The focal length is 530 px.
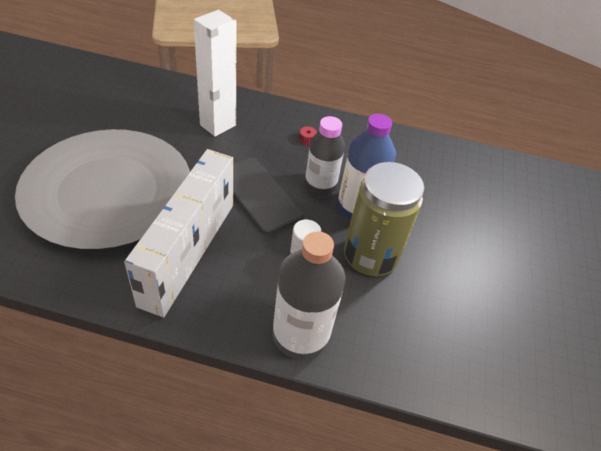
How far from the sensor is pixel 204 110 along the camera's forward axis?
84.6cm

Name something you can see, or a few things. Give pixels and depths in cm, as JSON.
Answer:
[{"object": "jar", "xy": [382, 218], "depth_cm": 61.8}, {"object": "bottle", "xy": [325, 157], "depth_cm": 74.1}, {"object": "box", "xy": [216, 70], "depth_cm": 77.7}]

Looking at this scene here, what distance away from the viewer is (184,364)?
1.526m

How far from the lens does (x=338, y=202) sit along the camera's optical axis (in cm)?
78.0

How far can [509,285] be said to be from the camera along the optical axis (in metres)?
0.721

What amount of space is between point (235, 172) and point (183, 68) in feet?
6.117

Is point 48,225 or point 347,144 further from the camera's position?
point 347,144

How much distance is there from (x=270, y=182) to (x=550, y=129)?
2.077 metres

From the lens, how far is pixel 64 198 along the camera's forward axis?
74.2 centimetres

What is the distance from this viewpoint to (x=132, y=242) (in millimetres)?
709

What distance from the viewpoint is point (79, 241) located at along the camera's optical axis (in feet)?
2.240

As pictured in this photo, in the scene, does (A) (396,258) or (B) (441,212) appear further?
(B) (441,212)

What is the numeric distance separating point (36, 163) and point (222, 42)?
322 millimetres

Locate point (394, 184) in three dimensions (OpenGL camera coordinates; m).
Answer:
(0.110, 0.048, -0.619)

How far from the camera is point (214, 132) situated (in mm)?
858

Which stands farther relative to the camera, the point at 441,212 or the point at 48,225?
the point at 441,212

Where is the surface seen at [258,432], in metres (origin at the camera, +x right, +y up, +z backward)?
(-0.114, -0.559, -1.419)

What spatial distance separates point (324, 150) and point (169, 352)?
33.6 cm
